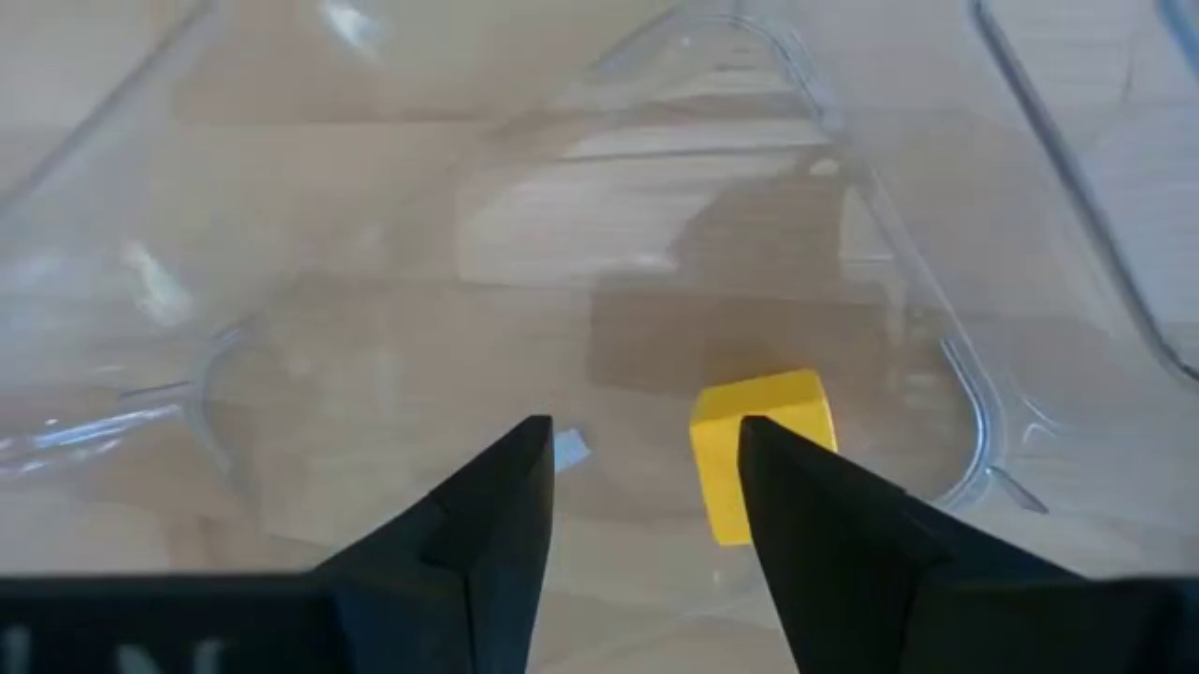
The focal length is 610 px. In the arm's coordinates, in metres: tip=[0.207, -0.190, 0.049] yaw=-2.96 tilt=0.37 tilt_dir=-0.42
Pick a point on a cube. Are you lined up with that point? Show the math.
Cube: at (720, 465)
Where the gripper would land: (700, 373)
Error right in the image ≈ 0.010 m
Error up in the image ≈ -0.013 m
Image right, in the arm's axes = (cos(yaw), sin(yaw)) = (cos(-2.96), sin(-2.96)) = (-0.984, -0.181)
Image up, in the arm's axes = (-sin(yaw), cos(yaw)) = (0.181, -0.984)
Move = error right * image right + error up * image up = 0.010 * (-0.984, -0.181) + (-0.013) * (0.181, -0.984) = (-0.012, 0.011) m
Goal = tip + move = (0.207, -0.190) + (-0.012, 0.011) = (0.195, -0.179) m
Distance to move = sqrt((-0.012)^2 + 0.011^2) = 0.016 m
Lined up (within 0.02 m)? 0.016 < 0.02, so yes
